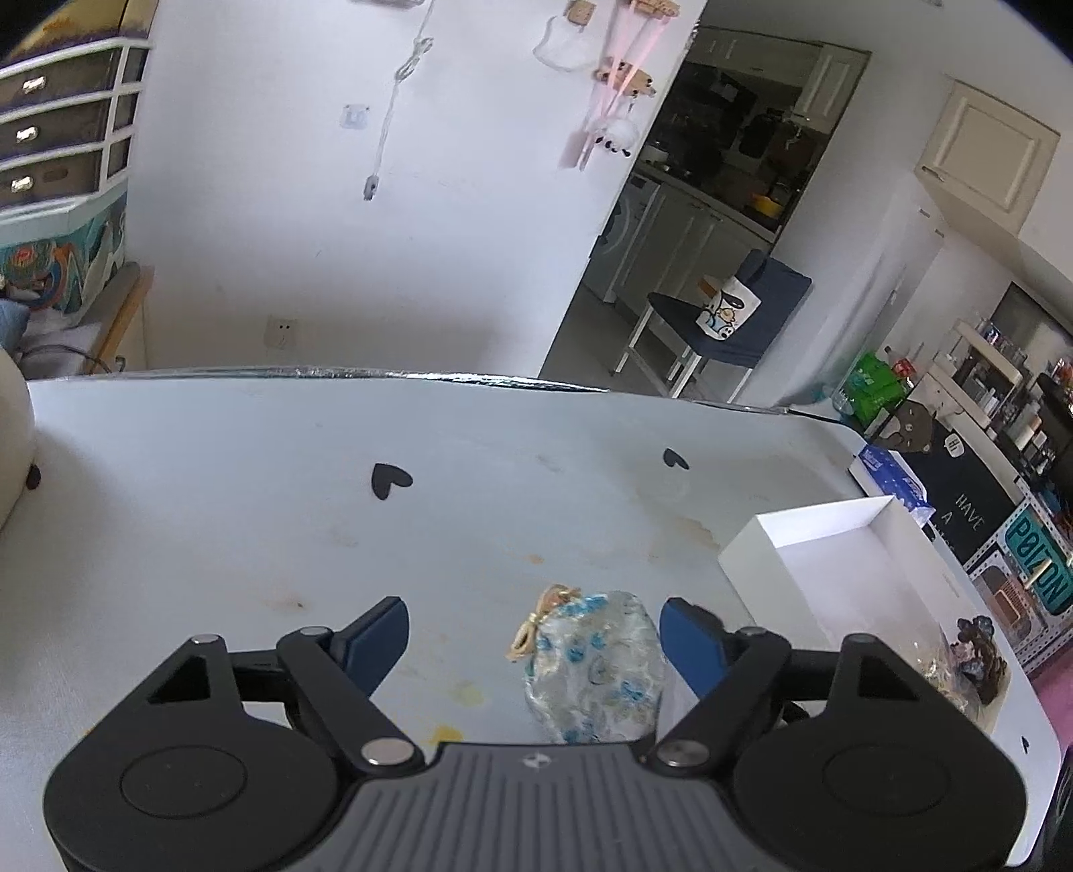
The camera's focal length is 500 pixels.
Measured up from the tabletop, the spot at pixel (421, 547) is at 0 millimeters.
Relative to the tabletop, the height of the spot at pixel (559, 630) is 48 millimeters.
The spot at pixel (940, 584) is 34 millimeters above the tabletop.
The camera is 227 millimeters above the tabletop.
